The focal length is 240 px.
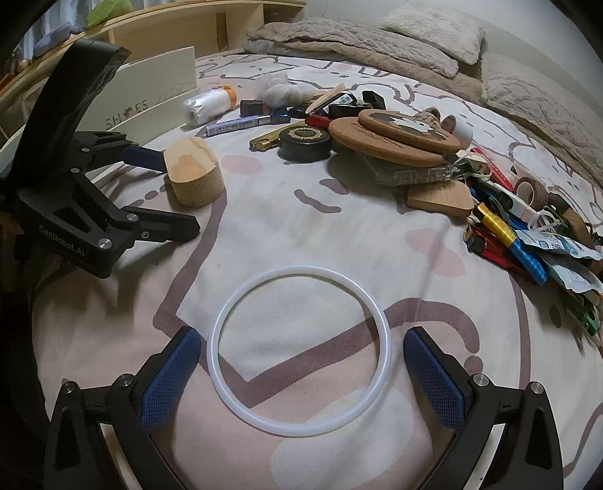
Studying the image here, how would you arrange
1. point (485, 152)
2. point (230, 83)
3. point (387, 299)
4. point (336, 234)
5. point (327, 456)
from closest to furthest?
point (327, 456)
point (387, 299)
point (336, 234)
point (485, 152)
point (230, 83)

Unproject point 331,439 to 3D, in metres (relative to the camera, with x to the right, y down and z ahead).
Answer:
(0.011, 0.073, 0.068)

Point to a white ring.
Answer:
[300,350]

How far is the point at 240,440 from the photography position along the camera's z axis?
6.6 centimetres

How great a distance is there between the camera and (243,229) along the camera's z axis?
5.53 inches

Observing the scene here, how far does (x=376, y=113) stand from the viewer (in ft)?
0.624

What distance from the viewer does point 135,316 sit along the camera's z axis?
10.0 centimetres

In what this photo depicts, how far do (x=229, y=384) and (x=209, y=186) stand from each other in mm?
125

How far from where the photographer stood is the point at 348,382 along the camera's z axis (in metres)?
0.084

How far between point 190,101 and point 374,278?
30.2cm

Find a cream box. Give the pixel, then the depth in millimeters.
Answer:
[154, 90], 221 millimeters

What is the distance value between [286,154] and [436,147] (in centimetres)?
12.5

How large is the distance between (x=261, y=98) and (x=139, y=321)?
28.8cm

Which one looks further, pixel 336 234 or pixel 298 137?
pixel 298 137

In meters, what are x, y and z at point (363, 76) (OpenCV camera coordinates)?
(0.154, -0.431, 0.480)

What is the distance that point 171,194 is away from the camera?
0.553 ft

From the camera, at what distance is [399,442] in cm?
6.4

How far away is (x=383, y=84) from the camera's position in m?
0.433

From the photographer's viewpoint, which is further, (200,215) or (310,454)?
(200,215)
